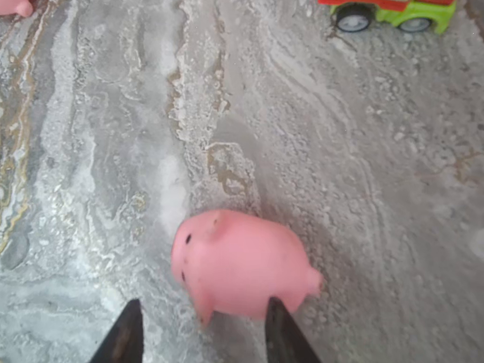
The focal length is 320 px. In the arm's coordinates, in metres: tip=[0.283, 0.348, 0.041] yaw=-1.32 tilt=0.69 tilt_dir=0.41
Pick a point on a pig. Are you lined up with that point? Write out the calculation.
Pig: pixel (235, 260)
Spot straight below the gripper: (202, 316)
Error right in the image ≈ 0.011 m
Error up in the image ≈ 0.015 m
Image right, in the arm's axes = (cos(yaw), sin(yaw)) = (cos(-1.32), sin(-1.32)) = (0.248, -0.969)
Image up, in the arm's axes = (-sin(yaw), cos(yaw)) = (0.969, 0.248)
Move = error right × image right + error up × image up = 0.011 × (0.248, -0.969) + 0.015 × (0.969, 0.248) = (0.017, -0.007) m
New position = tip + move = (0.283, 0.348) + (0.017, -0.007) = (0.300, 0.341) m
Length of the move = √(0.017² + (-0.007)²) = 0.018 m
Lined up (within 0.02 m)? 0.018 < 0.02, so yes
